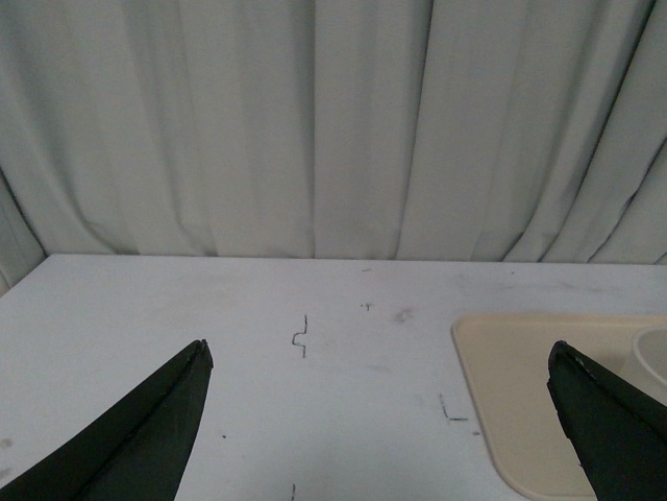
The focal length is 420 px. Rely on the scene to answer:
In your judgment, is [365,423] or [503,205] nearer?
[365,423]

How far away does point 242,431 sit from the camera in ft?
1.211

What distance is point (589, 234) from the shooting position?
22.95 inches

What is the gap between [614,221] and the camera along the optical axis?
22.30 inches

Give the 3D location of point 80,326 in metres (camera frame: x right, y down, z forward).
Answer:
(-0.300, 0.083, 0.491)

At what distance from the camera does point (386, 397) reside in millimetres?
405

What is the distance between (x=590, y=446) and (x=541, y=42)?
18.49 inches

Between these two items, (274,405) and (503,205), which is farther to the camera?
(503,205)

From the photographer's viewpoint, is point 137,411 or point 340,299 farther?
point 340,299

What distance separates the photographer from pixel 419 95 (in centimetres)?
46.1

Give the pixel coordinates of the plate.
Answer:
[521, 365]

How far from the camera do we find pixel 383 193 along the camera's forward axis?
537 millimetres

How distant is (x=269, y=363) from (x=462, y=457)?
20.8 cm

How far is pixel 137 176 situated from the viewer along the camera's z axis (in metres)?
0.526

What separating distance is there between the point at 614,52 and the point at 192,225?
546 millimetres

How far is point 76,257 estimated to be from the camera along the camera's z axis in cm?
62.8

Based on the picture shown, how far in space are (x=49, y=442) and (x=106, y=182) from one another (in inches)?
12.62

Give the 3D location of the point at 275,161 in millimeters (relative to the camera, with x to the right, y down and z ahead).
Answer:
(-71, -117, 512)
